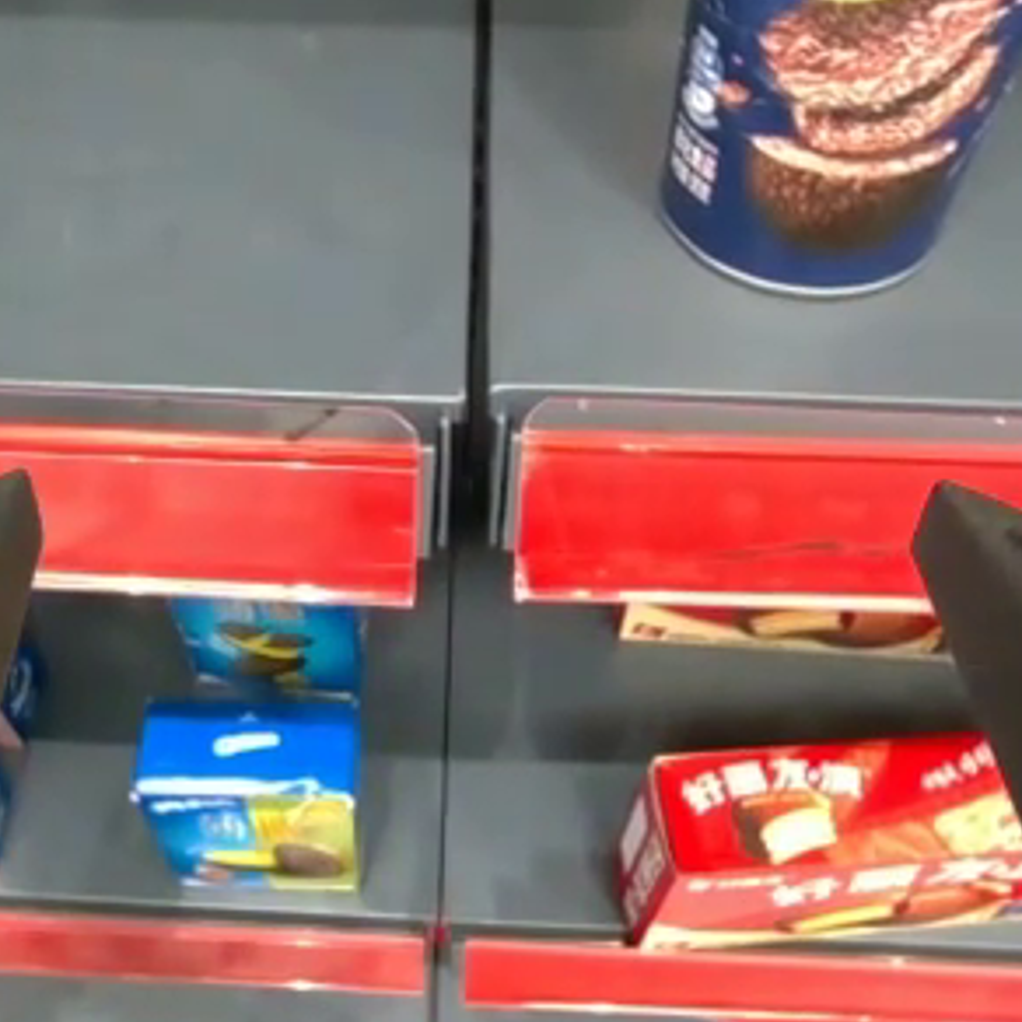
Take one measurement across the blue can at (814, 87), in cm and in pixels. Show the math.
Physical span ≈ 6.4 cm
Endpoints: (679, 66), (990, 115)
Apparent span = √((990 - 679)² + (115 - 66)²) = 315 px
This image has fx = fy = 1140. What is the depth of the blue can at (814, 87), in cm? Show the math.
Distance = focal length · physical span / apparent span = 1140 · 6.4 / 315 = 23.2 cm
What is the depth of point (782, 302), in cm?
26.6
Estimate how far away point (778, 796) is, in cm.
51.0
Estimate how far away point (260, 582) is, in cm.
26.6
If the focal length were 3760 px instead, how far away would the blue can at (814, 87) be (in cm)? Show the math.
Distance = focal length · physical span / apparent span = 3760 · 6.4 / 315 = 76.4 cm
